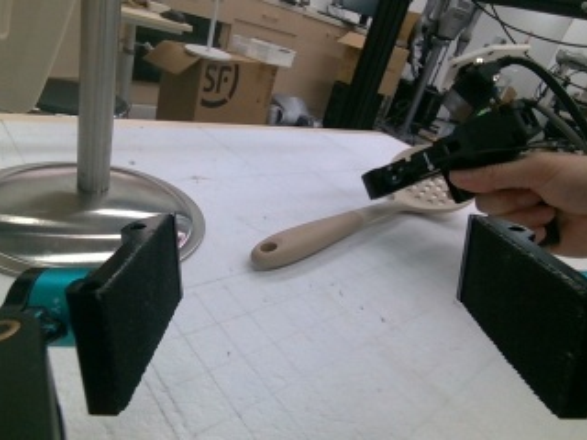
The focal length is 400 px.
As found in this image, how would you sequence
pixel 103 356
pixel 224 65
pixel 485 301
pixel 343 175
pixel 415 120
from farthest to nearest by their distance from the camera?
pixel 415 120 > pixel 224 65 > pixel 343 175 > pixel 485 301 > pixel 103 356

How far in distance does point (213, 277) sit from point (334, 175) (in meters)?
0.257

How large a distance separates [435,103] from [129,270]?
383.5cm

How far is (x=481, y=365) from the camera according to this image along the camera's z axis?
23.7cm

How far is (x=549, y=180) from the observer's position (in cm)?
28.4

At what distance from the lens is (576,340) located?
0.066 m

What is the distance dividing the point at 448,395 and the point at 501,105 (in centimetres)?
21.5

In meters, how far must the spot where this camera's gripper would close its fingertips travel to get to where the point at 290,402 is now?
0.097

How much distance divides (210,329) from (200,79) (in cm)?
167.2

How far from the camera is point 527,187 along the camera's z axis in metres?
0.296

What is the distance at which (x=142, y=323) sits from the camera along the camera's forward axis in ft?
0.256

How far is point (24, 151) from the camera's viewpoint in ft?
0.999

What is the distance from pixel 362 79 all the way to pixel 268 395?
4.632 ft

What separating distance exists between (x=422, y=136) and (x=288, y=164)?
3317 millimetres

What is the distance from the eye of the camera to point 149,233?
8.5 cm

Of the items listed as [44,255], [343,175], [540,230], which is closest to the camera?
[44,255]

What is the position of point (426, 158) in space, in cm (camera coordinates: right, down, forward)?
(10.4, -4.8, 31.5)

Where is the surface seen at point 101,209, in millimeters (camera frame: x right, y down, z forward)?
(-119, -6, 243)

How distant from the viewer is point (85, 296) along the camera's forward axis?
2.48 inches

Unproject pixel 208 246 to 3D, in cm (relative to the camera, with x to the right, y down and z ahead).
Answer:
(-5.7, 1.8, 26.3)

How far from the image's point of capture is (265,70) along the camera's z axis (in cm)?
197.4

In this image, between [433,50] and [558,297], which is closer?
[558,297]

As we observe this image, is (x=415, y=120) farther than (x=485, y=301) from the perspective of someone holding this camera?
Yes

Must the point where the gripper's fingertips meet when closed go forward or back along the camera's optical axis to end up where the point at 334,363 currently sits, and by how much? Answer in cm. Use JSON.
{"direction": "forward", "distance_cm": 9.1}

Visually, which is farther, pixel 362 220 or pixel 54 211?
pixel 362 220

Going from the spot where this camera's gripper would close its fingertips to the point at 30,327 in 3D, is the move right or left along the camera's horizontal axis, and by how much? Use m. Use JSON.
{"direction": "left", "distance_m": 0.046}

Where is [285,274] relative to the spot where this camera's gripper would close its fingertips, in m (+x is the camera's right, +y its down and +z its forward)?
(-0.012, 0.028, 0.147)
